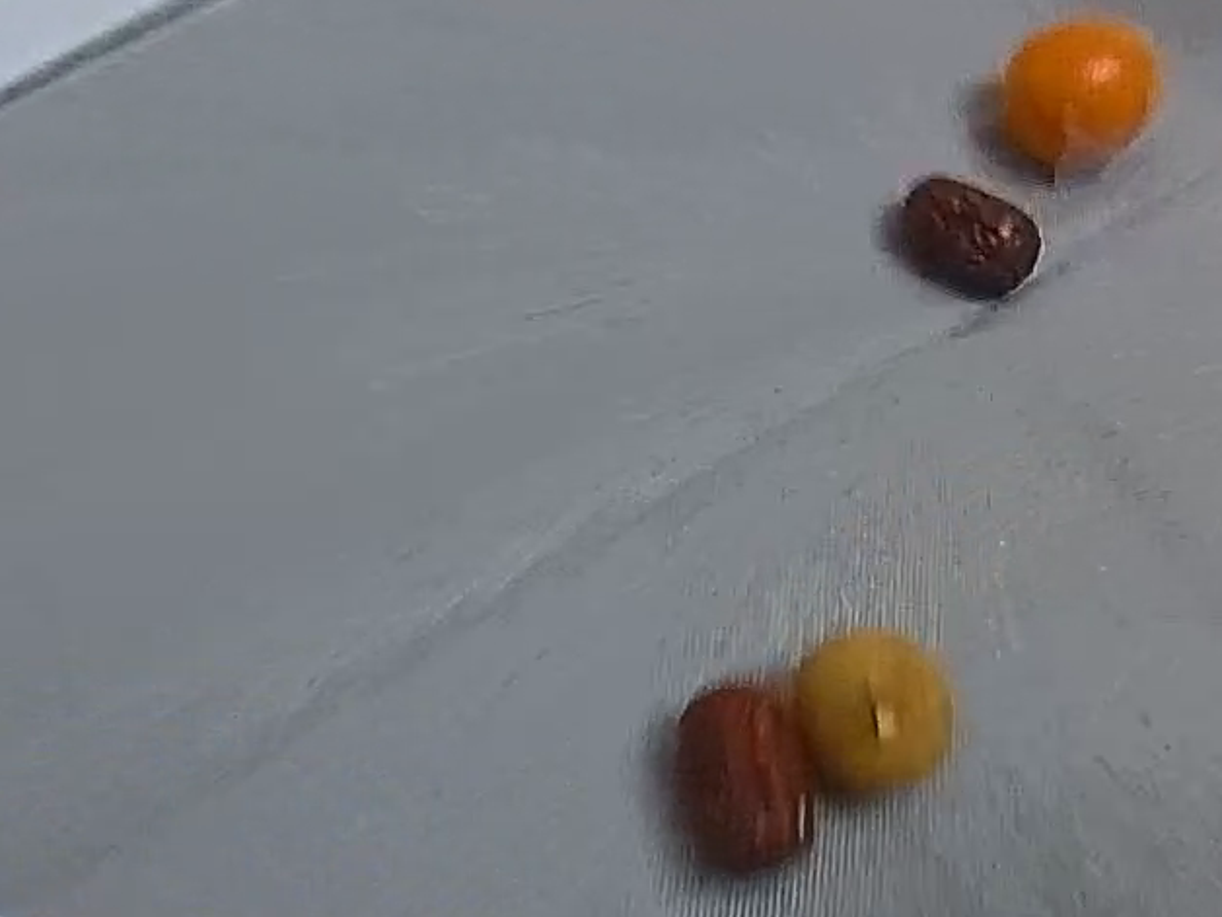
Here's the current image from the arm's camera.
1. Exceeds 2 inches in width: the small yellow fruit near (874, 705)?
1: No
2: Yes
1
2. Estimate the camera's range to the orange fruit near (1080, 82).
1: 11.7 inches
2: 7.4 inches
1
